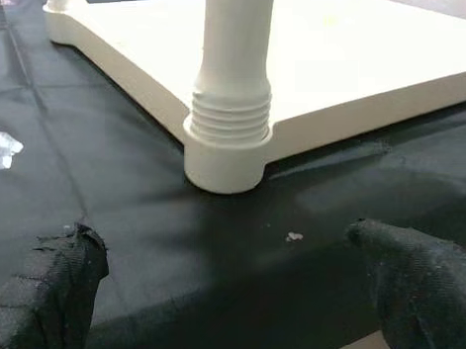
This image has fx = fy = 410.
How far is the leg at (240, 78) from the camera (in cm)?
23.7
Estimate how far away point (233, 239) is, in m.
0.23
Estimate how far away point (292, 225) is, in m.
0.24
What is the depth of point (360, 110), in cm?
31.2
